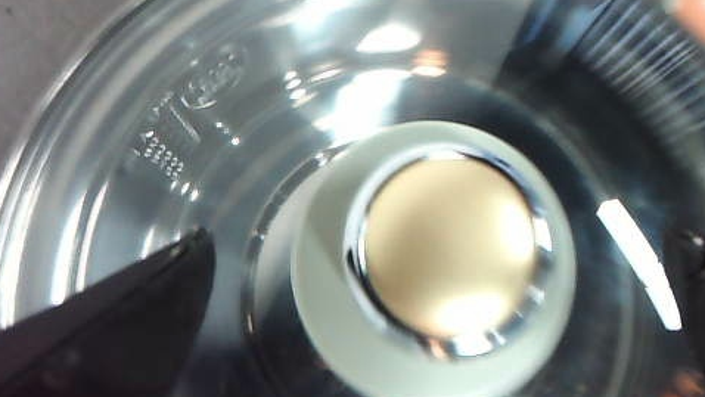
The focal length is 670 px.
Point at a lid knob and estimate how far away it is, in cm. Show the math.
Pixel: (437, 260)
Endpoints: (384, 185), (516, 307)
Size in the image = √((516 - 384)² + (307 - 185)²) = 180 px
True size ≈ 3.9 cm
Depth = focal length · true size / size in the image = 670 · 3.9 / 180 = 14.5 cm
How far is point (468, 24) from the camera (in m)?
0.26
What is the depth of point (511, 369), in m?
0.16
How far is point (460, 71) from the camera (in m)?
0.28
